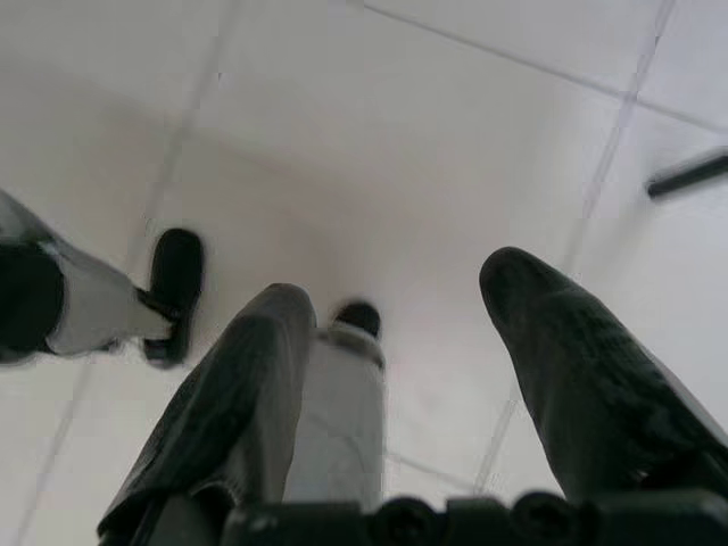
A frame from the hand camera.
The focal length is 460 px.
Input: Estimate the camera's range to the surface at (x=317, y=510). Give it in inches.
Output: 2.3in.
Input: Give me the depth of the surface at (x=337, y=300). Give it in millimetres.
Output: It's about 621mm away.
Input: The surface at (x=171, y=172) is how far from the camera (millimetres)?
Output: That's 645mm.
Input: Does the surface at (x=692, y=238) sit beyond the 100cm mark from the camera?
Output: no
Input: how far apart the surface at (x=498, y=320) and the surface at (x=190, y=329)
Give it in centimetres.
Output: The distance is about 58.7cm.
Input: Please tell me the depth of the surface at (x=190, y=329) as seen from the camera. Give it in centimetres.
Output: 61.8cm.
